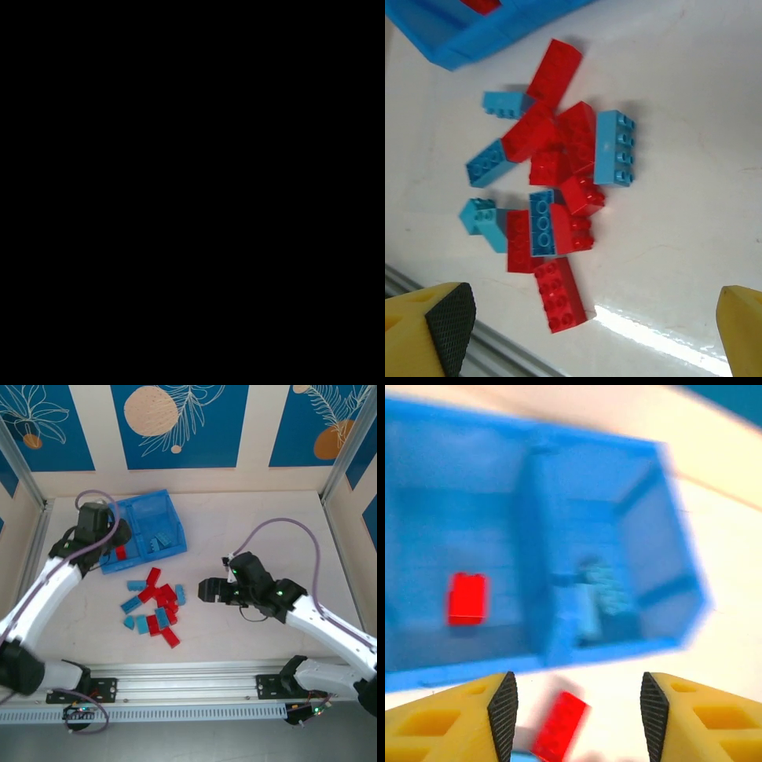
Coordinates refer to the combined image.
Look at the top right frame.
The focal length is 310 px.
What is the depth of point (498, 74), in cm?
39.4
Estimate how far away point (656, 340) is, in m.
0.255
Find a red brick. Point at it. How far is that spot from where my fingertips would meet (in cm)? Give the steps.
Where the fingertips would meet: pixel (594, 299), depth ≈ 9.4 cm
Red brick: pixel (561, 296), depth ≈ 28.6 cm
Ahead = object depth - fingertip depth = 28.6 - 9.4 = 19.2 cm
Right of the fingertips ≈ -2.7 cm
Down from the fingertips ≈ 6.7 cm
Straight-line distance = √(ahead² + right² + down²) = √(19.2² + (-2.7)² + 6.7²) = 20.5 cm
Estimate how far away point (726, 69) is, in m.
0.248
